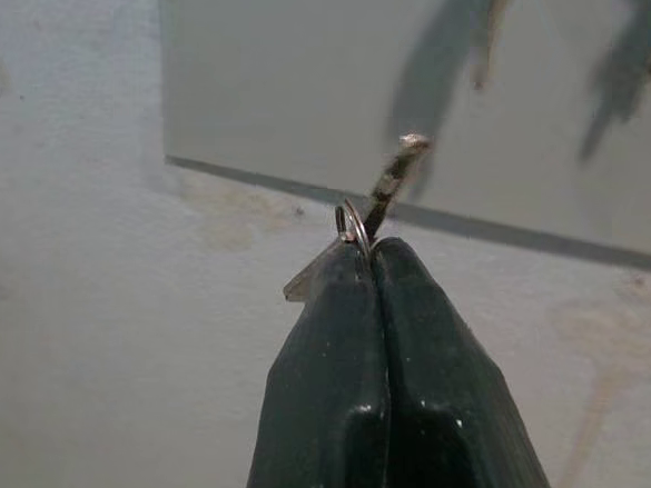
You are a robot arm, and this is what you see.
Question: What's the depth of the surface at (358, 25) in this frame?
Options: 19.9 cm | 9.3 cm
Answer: 19.9 cm

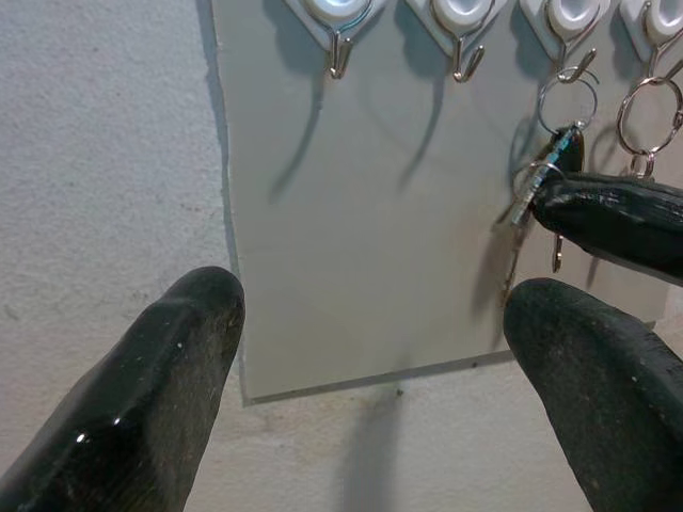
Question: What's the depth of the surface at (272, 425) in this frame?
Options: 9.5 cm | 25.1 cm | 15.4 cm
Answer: 25.1 cm

